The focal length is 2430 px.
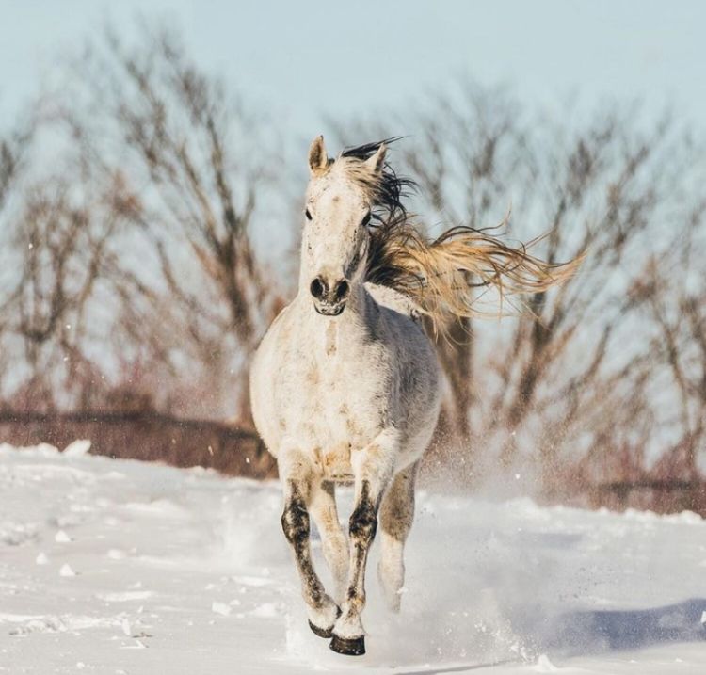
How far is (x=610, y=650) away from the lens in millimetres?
12672

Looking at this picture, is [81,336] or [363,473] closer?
[363,473]

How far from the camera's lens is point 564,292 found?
4028 cm

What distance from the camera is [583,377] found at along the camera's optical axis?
38.6 metres

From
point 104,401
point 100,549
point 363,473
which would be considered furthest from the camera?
point 104,401

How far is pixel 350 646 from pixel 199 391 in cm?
2320

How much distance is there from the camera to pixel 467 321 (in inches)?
1380

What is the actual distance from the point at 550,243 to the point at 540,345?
2037 mm

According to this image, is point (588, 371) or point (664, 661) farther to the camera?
point (588, 371)

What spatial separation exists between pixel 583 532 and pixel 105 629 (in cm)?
1260

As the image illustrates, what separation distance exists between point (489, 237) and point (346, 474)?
344cm

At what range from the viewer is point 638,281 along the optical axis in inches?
1588

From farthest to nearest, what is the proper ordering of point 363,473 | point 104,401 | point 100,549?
point 104,401 → point 100,549 → point 363,473

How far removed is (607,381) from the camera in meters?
38.7

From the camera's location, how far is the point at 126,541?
61.6ft

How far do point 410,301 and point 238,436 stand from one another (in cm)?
2050

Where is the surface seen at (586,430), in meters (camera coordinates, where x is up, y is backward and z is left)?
(-1.41, -36.91, -3.55)

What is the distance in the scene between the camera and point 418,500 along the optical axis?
2727 cm

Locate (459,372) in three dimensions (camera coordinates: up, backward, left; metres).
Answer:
(-0.55, -38.31, -1.68)

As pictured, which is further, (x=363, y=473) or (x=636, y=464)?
(x=636, y=464)

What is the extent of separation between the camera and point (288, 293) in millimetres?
35437

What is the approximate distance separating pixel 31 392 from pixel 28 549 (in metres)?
15.9

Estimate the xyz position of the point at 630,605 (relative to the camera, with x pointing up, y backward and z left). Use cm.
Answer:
(-181, -1639, -187)
